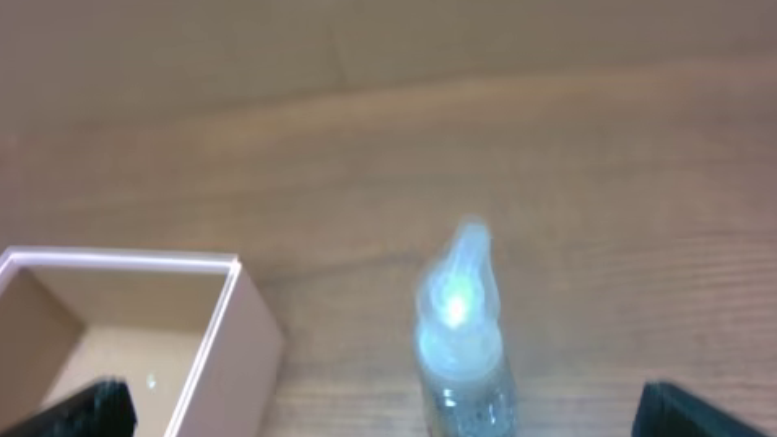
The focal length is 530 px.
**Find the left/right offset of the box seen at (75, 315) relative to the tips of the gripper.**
9.8 in left

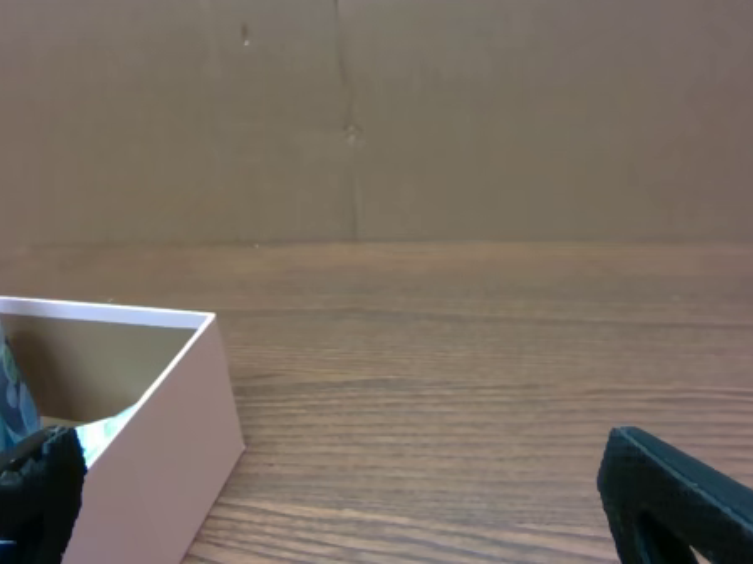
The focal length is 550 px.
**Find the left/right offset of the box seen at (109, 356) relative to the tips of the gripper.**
5.8 in left

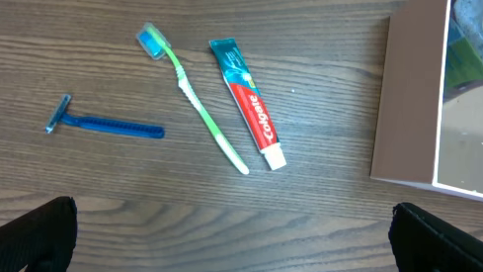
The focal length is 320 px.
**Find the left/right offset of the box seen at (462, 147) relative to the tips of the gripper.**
9.3 in right

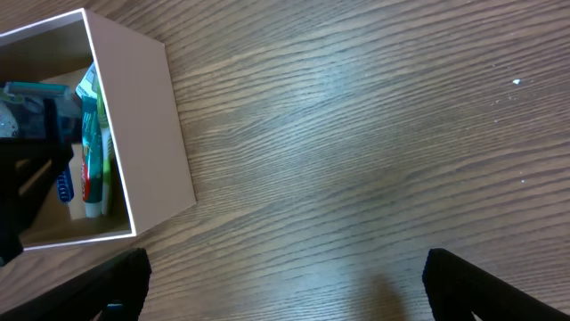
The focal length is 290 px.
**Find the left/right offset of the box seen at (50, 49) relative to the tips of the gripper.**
9.0 in left

